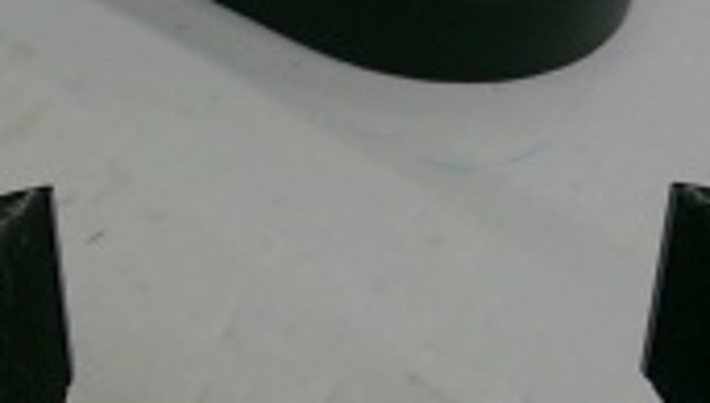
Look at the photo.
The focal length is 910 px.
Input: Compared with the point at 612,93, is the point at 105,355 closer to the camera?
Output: yep
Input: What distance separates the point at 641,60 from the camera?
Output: 302 millimetres
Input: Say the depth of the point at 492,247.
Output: 235 millimetres
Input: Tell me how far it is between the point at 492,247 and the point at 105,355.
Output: 101 millimetres
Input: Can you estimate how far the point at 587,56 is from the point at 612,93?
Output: 17 millimetres
